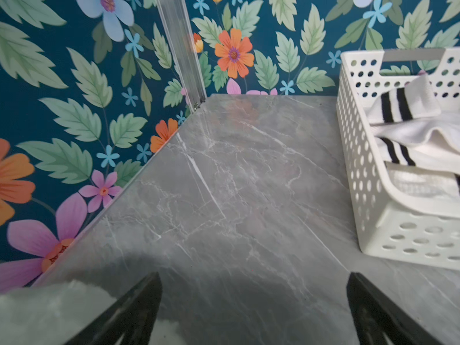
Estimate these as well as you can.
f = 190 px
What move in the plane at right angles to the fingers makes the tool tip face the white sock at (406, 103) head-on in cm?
18.5 to the right, 5.2 up
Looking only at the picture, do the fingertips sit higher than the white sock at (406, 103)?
no
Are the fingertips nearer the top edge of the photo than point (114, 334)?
yes
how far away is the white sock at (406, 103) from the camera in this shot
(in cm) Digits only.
24.0
